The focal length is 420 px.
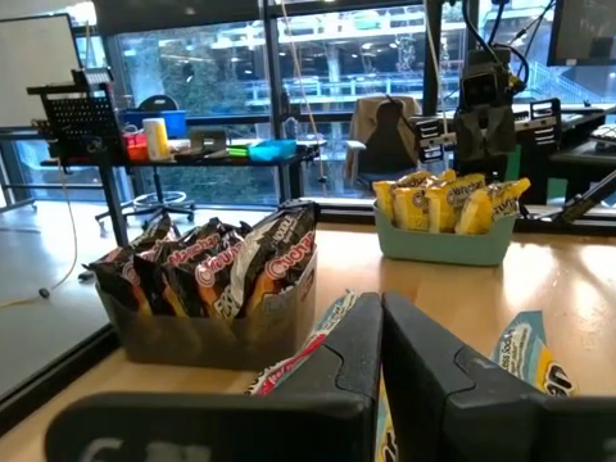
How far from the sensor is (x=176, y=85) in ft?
12.19

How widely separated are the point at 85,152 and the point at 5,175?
8.433 ft

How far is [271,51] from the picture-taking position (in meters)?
3.44

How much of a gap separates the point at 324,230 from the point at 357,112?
268.5cm

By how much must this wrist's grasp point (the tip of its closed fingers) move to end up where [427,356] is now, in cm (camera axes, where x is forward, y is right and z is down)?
(-4.0, 0.2, 0.1)

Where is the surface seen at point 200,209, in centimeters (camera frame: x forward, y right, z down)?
(393.5, -98.4, -19.5)

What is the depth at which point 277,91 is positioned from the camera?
3509mm

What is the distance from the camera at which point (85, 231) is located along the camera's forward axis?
3.63 meters

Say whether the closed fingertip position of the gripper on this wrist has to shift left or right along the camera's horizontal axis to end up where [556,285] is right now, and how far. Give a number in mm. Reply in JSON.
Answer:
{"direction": "right", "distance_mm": 298}

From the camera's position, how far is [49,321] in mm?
2213

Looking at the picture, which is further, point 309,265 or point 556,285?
point 556,285

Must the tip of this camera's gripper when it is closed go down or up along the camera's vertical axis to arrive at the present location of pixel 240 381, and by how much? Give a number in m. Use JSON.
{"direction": "down", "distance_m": 0.118}

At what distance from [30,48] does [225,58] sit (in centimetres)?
157.6

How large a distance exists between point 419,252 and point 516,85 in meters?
0.27

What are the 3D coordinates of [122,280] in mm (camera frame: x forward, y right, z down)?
(401, -173, 46)

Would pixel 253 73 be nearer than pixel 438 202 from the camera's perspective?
No

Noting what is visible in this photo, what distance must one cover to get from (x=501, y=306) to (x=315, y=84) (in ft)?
10.78

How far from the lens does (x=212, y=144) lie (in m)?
2.34

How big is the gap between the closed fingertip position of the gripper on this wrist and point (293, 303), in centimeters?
28.8

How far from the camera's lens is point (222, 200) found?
3.98 meters

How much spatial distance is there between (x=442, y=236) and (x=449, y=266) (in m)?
0.05

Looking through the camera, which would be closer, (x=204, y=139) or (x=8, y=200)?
(x=204, y=139)

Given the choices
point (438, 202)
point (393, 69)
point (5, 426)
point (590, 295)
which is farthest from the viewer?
point (393, 69)

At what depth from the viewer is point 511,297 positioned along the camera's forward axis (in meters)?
0.49

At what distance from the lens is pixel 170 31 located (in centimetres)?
358.4

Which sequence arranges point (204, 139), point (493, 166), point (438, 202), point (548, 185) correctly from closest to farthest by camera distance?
point (438, 202), point (493, 166), point (548, 185), point (204, 139)

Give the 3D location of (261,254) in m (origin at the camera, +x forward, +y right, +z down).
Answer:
(0.373, -0.041, 0.021)
